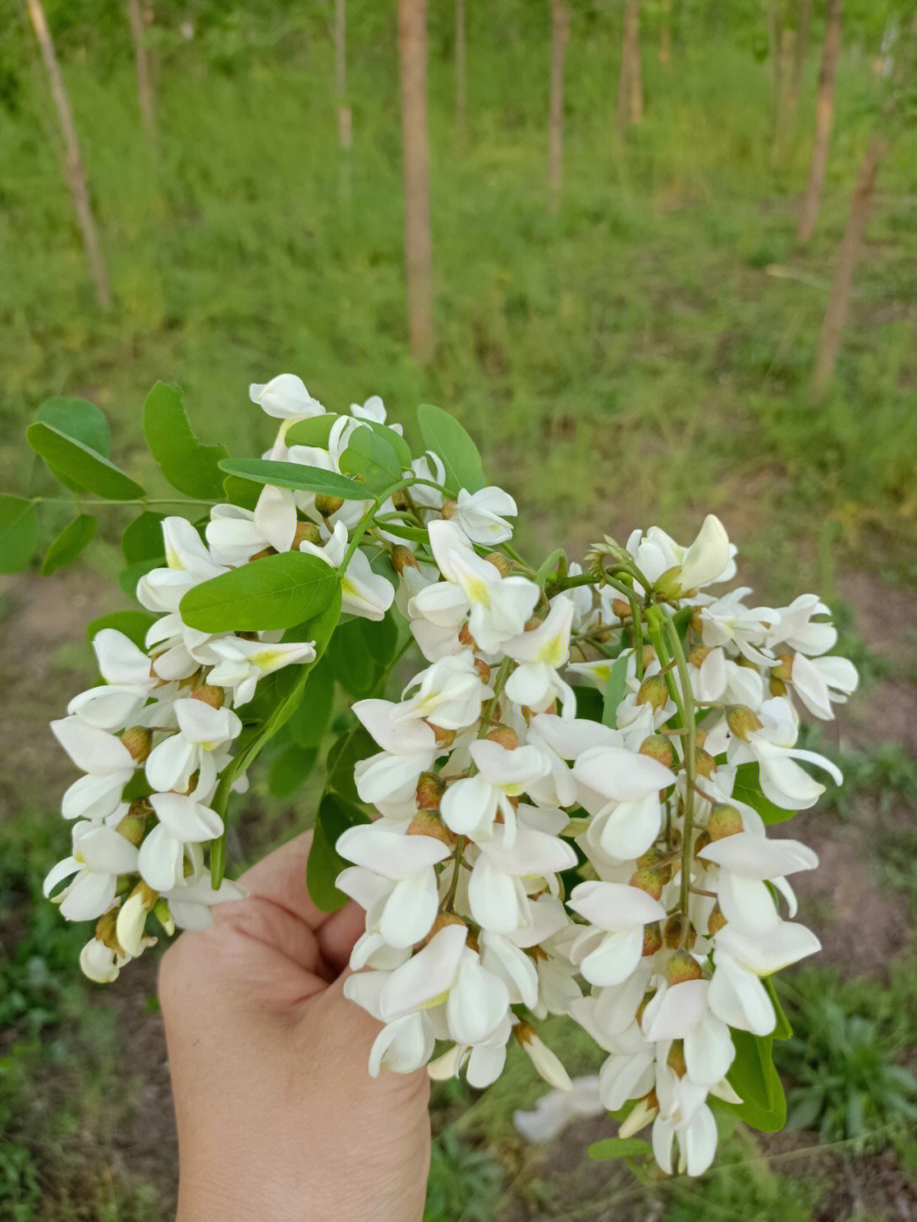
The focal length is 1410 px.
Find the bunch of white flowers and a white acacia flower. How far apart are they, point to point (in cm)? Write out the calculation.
Bunch of white flowers: pixel (473, 771), depth ≈ 36.0 cm
White acacia flower: pixel (401, 875), depth ≈ 35.5 cm
Offset across the image ≈ 3.1 cm
Depth offset = 36.0 − 35.5 = 0.5 cm
Straight-line distance = √(offset across the image² + depth offset²) = √(3.1² + 0.5²) = 3.1 cm
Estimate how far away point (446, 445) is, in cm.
44.9
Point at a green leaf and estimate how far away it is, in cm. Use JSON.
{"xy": [262, 595], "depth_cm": 36.3}
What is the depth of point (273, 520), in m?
0.38
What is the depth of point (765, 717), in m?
0.39
